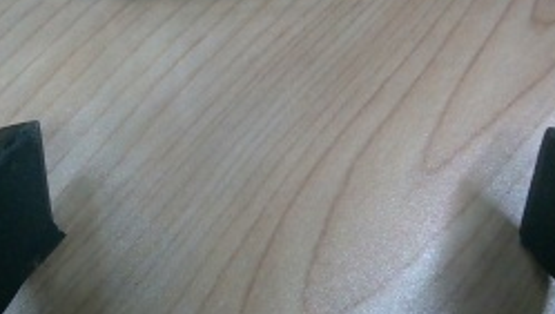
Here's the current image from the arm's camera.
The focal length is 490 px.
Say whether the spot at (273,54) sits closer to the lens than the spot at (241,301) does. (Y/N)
N

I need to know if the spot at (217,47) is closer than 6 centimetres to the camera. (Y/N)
N

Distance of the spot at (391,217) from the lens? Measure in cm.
10.4 centimetres or so.

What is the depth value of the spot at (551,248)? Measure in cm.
I'd say 8.5 centimetres.

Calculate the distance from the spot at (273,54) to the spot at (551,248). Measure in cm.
Just about 6.8 centimetres.

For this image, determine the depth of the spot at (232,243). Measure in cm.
The depth is 9.9 centimetres.

